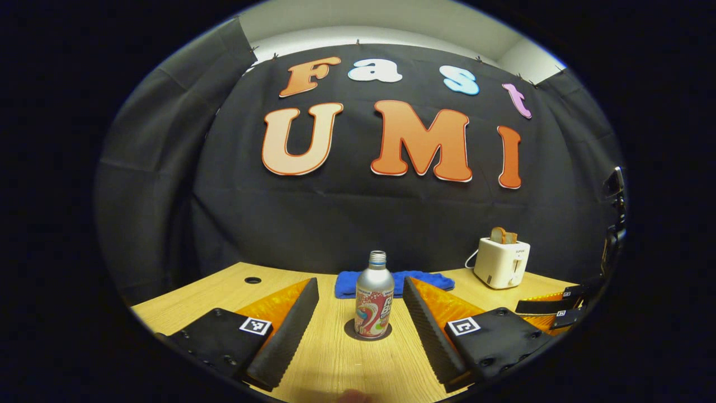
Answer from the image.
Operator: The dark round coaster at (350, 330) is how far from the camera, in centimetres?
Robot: 25.6 cm.
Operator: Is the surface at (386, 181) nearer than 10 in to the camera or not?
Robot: No.
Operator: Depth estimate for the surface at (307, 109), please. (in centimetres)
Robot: 54.7 cm.
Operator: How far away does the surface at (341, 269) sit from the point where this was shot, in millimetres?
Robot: 540 mm.
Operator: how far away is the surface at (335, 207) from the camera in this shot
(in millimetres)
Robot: 522 mm.
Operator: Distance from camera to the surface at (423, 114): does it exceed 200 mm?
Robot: Yes.
